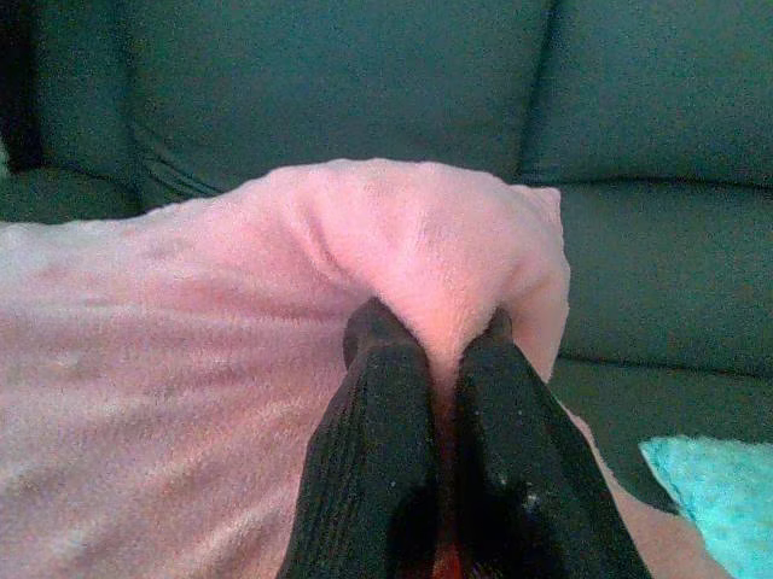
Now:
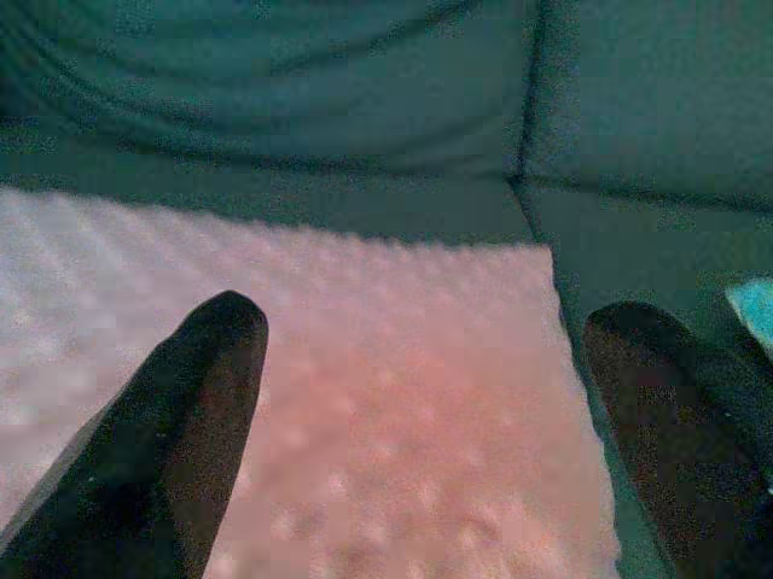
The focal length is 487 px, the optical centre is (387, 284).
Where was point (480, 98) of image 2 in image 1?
hidden
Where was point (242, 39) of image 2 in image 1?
hidden
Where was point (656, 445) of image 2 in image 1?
on the gripper
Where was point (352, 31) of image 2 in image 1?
hidden
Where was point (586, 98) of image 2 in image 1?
hidden
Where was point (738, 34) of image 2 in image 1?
[638, 278]
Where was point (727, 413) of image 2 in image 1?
on the gripper
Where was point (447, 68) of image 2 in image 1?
hidden
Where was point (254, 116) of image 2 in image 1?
hidden
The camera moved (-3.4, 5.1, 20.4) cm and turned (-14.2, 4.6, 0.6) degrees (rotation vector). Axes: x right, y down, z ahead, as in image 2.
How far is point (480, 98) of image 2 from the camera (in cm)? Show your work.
In image 1: hidden, so can't triangulate
Depth ~ 43.2 cm
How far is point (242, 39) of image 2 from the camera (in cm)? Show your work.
In image 1: hidden, so can't triangulate
Depth ~ 37.1 cm
